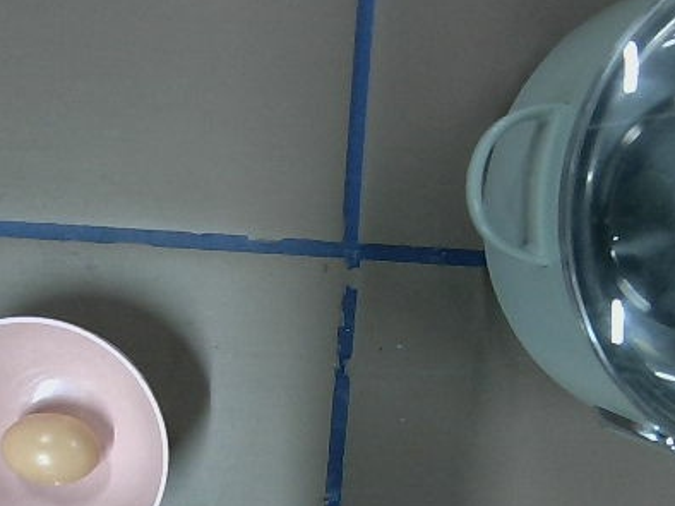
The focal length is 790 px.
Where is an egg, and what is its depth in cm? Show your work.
Location: (48, 448)
Endpoints: (2, 449), (100, 449)
Apparent size = 100 - 2 = 98 px
Real size ≈ 5.6 cm
Distance = focal length * real size / apparent size = 790 * 5.6 / 98 = 45.1 cm
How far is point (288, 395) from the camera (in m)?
0.49
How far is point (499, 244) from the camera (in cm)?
35.9
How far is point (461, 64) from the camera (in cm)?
46.4
